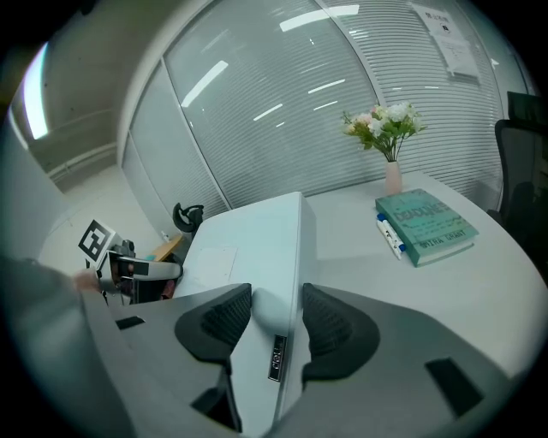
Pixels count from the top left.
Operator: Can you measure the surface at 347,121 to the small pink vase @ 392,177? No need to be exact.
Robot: 0.24 metres
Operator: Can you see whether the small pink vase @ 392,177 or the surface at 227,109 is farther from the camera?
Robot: The surface at 227,109
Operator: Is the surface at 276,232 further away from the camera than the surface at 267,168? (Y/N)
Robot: N
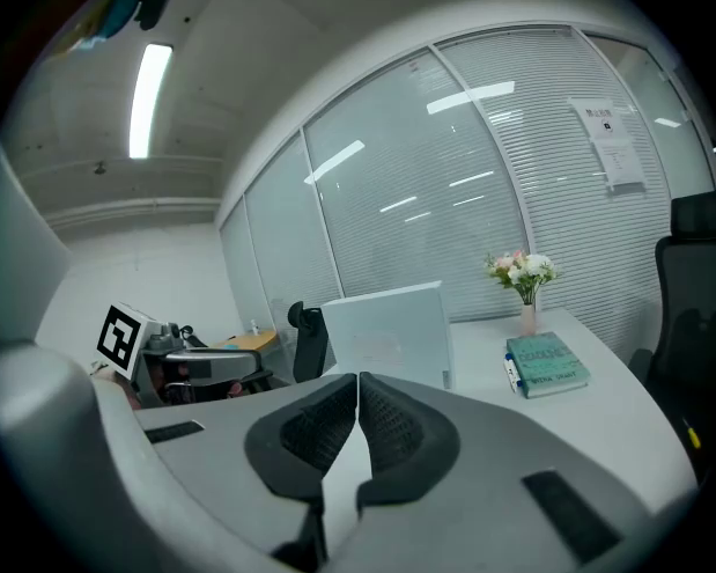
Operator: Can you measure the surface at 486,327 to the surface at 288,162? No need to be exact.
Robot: 1.86 metres
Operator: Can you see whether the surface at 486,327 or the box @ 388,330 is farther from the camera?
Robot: The surface at 486,327
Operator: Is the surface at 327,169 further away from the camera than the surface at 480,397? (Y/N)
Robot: Y
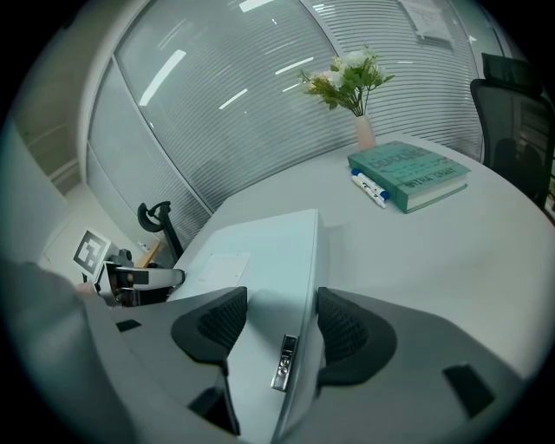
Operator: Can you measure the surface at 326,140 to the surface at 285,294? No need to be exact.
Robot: 0.71 metres
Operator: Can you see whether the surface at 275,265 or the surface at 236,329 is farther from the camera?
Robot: The surface at 275,265
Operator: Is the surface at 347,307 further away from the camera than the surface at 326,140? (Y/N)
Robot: N
